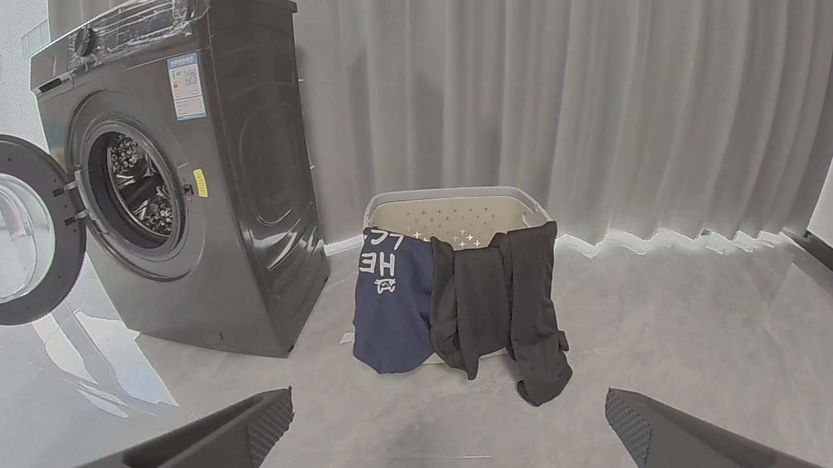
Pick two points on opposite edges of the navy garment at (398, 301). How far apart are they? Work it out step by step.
Physical size ≈ 14.0 cm
Edges: (355, 300), (430, 302)
Size in the image = √((430 - 355)² + (302 - 300)²) = 75 px
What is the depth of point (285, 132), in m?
0.764
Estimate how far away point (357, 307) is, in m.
0.620
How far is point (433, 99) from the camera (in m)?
1.012
